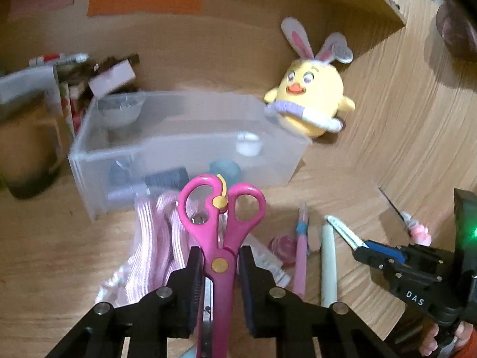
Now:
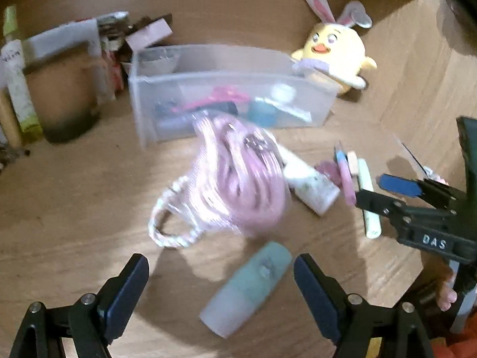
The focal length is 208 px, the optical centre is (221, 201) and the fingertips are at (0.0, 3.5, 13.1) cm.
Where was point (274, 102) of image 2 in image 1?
[238, 159]
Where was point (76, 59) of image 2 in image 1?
[29, 117]
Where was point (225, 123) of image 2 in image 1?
[171, 201]
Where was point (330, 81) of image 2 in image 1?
[303, 126]
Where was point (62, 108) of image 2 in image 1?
[21, 166]
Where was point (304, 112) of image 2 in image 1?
[270, 169]
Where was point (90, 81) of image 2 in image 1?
[46, 138]
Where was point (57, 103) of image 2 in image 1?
[16, 160]
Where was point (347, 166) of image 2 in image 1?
[306, 241]
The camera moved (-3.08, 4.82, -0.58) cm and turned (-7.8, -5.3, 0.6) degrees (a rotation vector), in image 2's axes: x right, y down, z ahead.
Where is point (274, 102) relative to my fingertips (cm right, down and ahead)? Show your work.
Match in image 1: (238, 159)
Lens distortion: too large to triangulate
Estimated depth ≈ 21.2 cm
Right of the camera ≈ 6.0 cm
Down from the camera ≈ -11.2 cm
Offset = (right, down, depth) - fingertips = (6.0, -11.2, 21.2) - (0.0, 3.5, 13.1) = (6.0, -14.7, 8.1) cm
Between the fingers? no
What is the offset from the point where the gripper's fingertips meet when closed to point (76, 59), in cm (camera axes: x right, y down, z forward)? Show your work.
Match in image 1: (29, 117)
Lens distortion: too large to triangulate
Estimated depth ≈ 14.0 cm
Right of the camera ≈ -15.4 cm
Down from the camera ≈ -15.1 cm
Offset = (right, down, depth) - fingertips = (-15.4, -15.1, 14.0) - (0.0, 3.5, 13.1) = (-15.4, -18.6, 0.9) cm
Between the fingers? no
